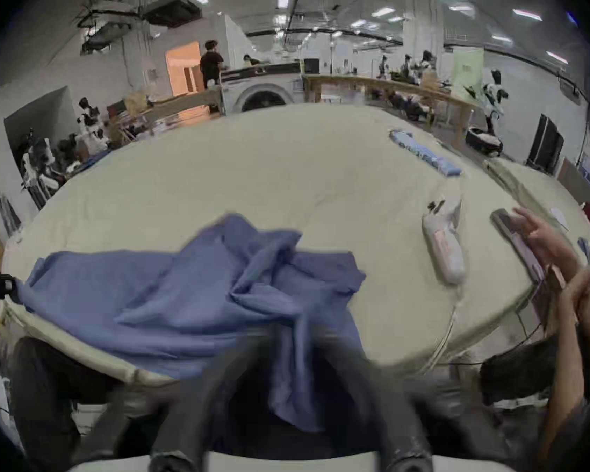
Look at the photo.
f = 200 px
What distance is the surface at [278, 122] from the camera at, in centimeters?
roughly 65.0 centimeters
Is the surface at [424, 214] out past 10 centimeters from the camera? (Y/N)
Y
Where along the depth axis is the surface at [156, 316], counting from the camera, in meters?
roughly 0.115 meters
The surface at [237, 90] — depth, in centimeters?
roughly 112.9 centimeters
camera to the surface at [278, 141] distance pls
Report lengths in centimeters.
roughly 49.5 centimeters
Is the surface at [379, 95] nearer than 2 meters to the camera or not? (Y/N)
N
